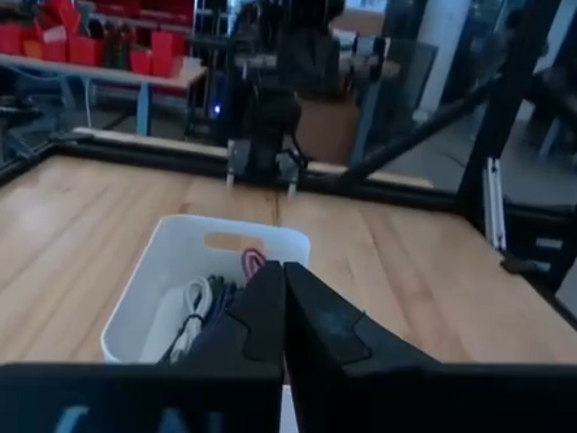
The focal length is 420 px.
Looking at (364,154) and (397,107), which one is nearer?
(364,154)

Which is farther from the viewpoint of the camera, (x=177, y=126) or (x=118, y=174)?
(x=177, y=126)

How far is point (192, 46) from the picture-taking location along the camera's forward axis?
2.981 metres

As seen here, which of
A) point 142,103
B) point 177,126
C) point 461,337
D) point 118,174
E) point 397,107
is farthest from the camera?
point 177,126

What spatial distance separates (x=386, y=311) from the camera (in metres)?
0.461

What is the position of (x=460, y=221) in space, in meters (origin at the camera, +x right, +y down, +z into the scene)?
(0.286, 0.009, 0.733)

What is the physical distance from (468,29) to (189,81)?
3.475m

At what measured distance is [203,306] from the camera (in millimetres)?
353

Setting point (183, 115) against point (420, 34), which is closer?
point (183, 115)

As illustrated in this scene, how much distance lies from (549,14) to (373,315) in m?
0.514

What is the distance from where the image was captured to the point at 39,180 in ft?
1.900

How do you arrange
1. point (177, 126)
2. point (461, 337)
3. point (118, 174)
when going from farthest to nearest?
1. point (177, 126)
2. point (118, 174)
3. point (461, 337)

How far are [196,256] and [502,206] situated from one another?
51.3 cm

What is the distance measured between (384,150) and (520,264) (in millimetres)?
260

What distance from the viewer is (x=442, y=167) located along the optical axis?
3.677 meters

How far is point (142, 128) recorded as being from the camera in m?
2.277

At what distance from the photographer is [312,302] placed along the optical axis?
8.2 centimetres

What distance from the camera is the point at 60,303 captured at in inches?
14.34

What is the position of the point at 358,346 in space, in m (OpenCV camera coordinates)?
(0.010, 0.020, 0.066)

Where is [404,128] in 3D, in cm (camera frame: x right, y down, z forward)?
(75.7, -58.2, 284.5)

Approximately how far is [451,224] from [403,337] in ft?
1.120

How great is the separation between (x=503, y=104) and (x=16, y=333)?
0.713 meters

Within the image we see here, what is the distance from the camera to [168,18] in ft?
11.308
